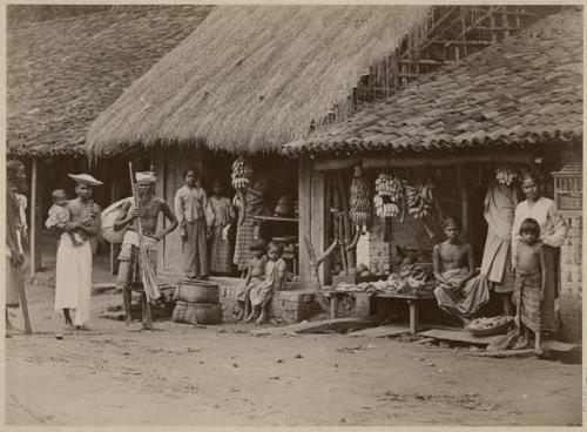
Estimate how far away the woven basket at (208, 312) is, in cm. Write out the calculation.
Endpoints: (191, 314), (222, 314)
True size ≈ 35.5 cm
Size in pixels = 222 − 191 = 31 px
Focal length ≈ 970 px
Distance from the camera = focal length × true size ÷ size in pixels = 970 × 35.5 ÷ 31 = 1110.8 cm
